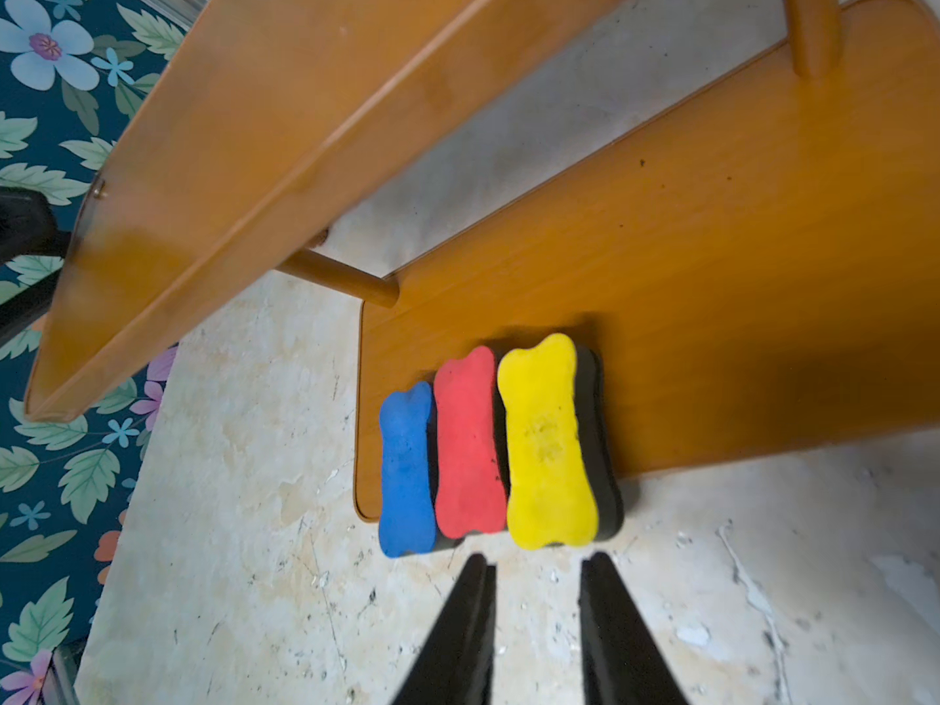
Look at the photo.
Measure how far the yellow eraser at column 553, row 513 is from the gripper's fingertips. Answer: I'd put it at 6 cm.
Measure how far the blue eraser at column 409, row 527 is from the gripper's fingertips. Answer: I'd put it at 11 cm.
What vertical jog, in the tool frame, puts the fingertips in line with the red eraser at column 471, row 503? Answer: It's 5 cm down in the gripper's frame.
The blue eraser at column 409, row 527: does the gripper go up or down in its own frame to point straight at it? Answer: It's down.
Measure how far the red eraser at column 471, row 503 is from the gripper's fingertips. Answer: I'd put it at 8 cm.
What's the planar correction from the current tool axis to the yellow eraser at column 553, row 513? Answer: Shift 1 cm right and 3 cm down.
